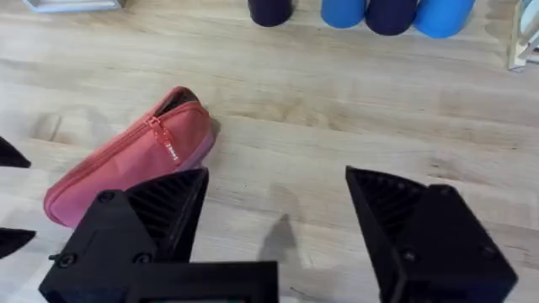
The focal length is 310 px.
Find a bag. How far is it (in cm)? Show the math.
Pixel: (126, 164)
Edge pixels: (62, 225), (206, 110)
Size in pixels = √((206 − 62)² + (225 − 110)²) = 184 px
Real size ≈ 22.5 cm
Distance = focal length × real size ÷ size in pixels = 310 × 22.5 ÷ 184 = 37.9 cm
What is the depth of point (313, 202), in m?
0.408
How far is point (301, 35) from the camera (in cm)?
51.0
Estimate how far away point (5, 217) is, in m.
0.449
